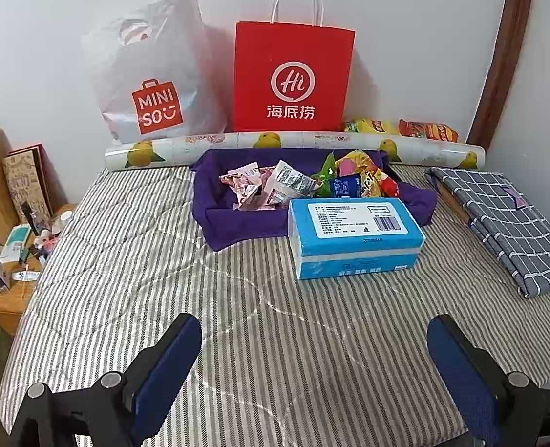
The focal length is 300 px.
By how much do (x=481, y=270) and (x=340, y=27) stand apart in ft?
1.881

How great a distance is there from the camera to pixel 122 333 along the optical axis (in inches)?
10.90

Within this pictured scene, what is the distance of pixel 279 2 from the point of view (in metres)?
0.513

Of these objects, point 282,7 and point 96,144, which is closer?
point 282,7

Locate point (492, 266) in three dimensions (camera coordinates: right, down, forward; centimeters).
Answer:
(32.8, 6.5, 36.7)

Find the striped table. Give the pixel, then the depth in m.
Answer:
(270,334), 0.289 m

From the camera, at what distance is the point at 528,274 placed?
1.023 ft

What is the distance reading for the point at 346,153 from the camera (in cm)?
57.1

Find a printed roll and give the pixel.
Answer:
(301, 140)

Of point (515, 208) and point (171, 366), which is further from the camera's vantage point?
point (515, 208)

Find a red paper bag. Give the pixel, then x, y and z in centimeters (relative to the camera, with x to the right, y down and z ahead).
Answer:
[292, 75], at (2.7, -28.4, 52.7)

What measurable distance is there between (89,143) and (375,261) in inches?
29.17

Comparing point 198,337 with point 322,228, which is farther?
point 322,228

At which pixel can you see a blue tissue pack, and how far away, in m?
(353,237), 0.325 m

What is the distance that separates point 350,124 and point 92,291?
599mm

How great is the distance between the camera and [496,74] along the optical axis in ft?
1.933

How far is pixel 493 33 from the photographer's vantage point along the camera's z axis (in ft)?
1.750

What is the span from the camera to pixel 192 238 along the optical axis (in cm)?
40.3

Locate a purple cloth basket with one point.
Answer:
(221,222)

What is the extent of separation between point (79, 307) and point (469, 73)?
3.209 feet

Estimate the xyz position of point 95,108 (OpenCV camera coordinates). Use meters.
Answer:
(-0.455, -0.284, 0.609)

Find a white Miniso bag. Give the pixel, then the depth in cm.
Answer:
(154, 80), 47.5 cm

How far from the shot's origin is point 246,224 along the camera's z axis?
393mm
